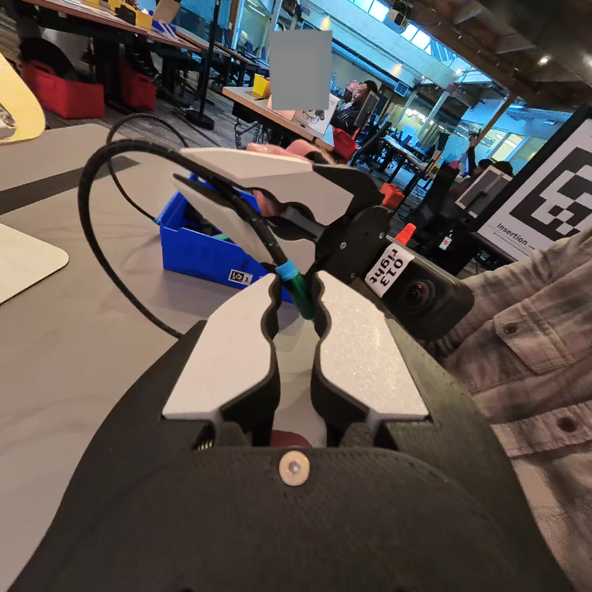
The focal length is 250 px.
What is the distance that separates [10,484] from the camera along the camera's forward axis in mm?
211

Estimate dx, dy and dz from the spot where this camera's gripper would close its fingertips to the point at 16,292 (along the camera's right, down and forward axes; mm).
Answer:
(-354, 6, 171)

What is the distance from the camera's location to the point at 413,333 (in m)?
0.164

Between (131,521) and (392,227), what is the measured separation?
12.814 ft

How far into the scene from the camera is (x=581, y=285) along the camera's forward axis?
0.277 m

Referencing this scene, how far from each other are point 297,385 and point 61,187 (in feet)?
1.904

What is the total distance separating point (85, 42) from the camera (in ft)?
7.939

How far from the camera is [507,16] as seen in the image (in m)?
3.031

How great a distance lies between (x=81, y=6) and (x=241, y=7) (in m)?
4.901

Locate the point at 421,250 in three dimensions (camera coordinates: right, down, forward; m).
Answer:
(1.219, -0.440, 2.404)

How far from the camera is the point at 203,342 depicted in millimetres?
83

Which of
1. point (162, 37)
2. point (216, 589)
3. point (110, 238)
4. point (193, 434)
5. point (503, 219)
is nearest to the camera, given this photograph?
point (216, 589)

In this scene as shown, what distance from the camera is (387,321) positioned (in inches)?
3.64

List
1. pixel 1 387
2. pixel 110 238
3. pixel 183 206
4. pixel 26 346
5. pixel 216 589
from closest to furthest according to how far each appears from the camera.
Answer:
pixel 216 589, pixel 1 387, pixel 26 346, pixel 110 238, pixel 183 206

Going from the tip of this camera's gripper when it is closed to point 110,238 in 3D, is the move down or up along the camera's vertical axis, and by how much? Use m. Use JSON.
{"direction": "up", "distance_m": 0.091}

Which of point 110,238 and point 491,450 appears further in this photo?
point 110,238

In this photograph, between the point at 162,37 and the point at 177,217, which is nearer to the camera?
the point at 177,217

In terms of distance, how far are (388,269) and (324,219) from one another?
7.2 cm

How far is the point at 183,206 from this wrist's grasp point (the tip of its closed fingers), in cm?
44.0

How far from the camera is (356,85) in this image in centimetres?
278.9

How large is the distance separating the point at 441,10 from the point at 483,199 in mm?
5641

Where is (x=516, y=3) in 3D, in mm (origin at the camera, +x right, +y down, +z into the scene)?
(2581, -3418, 2906)

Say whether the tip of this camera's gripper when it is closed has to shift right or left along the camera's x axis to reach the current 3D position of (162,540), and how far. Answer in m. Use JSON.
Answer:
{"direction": "left", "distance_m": 0.022}

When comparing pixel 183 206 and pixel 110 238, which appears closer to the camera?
pixel 110 238

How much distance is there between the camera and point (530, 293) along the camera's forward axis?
0.332 metres

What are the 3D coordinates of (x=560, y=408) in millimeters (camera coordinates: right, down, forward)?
(267, 113, 251)

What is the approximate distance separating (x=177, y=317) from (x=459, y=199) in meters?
2.221
